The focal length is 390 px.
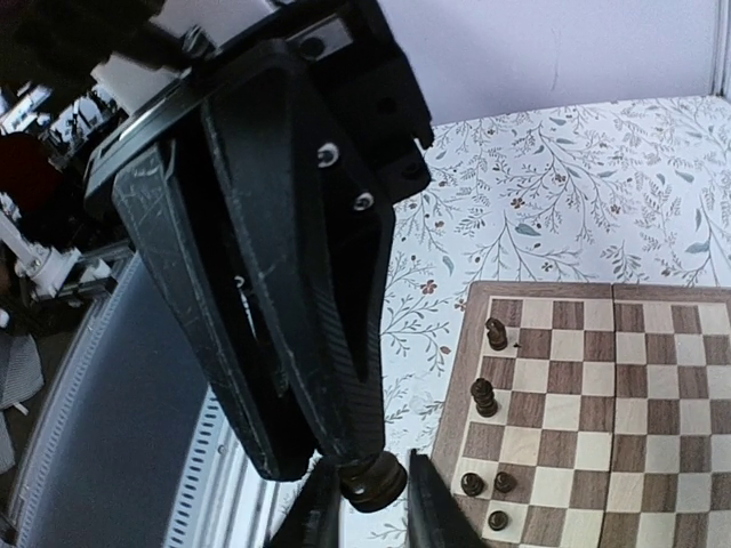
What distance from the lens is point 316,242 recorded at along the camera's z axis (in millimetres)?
73

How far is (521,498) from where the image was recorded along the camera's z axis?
23.9cm

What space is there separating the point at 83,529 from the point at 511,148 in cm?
82.3

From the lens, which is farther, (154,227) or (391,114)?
(391,114)

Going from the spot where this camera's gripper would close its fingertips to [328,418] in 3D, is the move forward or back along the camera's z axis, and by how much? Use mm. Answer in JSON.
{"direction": "back", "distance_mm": 25}

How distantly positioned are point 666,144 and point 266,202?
24.05 inches

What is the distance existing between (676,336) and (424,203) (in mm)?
354

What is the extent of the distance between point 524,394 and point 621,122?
1.563ft

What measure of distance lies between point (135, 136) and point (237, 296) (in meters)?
0.05

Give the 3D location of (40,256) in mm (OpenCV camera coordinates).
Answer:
(-844, -39, 761)

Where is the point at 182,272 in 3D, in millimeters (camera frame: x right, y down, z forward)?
(-37, 0, 73)

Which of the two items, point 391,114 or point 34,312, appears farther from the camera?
point 34,312

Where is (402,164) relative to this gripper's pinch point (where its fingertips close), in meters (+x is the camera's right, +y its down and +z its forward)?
(0.009, -0.084, 0.018)

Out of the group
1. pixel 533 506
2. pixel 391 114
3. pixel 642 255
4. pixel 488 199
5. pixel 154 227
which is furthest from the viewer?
pixel 488 199

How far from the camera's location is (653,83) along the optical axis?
53.3 centimetres

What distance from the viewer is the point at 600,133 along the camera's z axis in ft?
1.62

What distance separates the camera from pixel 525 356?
311mm

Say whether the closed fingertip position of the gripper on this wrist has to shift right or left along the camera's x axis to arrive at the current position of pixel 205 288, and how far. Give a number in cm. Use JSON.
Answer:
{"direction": "left", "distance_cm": 3.3}

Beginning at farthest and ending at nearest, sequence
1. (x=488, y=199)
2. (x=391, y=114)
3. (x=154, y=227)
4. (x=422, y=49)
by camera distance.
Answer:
(x=422, y=49) → (x=488, y=199) → (x=391, y=114) → (x=154, y=227)

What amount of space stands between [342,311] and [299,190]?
1.44 inches

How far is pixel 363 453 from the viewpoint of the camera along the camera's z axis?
7.0cm

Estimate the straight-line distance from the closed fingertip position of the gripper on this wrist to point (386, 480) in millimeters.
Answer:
15

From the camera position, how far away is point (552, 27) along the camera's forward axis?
51.3 centimetres

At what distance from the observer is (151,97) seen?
0.09 metres

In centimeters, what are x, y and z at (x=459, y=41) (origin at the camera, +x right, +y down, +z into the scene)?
(15.7, -39.0, 56.9)

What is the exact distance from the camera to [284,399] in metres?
0.07

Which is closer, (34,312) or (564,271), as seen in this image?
(564,271)
